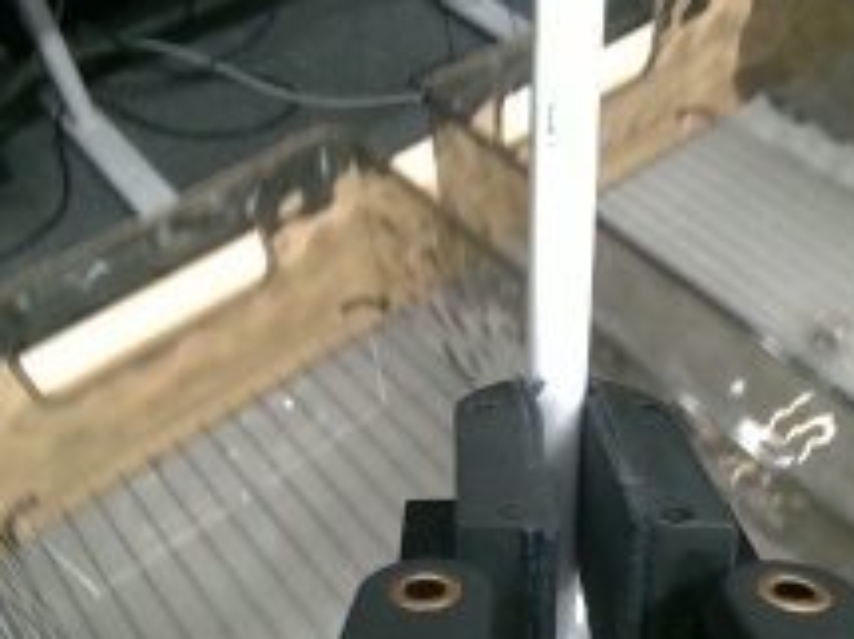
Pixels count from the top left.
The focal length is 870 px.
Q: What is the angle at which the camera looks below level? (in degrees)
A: 50
